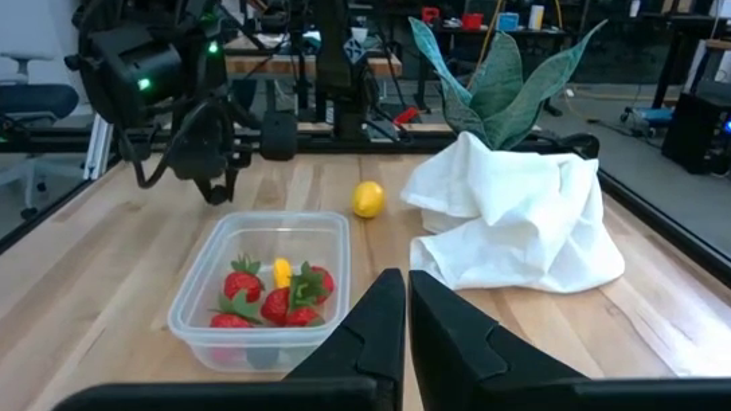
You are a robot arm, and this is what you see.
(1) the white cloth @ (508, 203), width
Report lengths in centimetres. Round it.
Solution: 12 centimetres
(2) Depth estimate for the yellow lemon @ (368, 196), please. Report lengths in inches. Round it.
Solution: 20 inches
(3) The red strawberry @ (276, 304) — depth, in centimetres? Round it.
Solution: 33 centimetres
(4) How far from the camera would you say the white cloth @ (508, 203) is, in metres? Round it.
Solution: 0.41 metres
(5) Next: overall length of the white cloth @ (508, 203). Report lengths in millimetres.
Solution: 180 millimetres
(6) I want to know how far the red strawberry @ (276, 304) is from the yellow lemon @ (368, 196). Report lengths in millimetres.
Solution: 211 millimetres
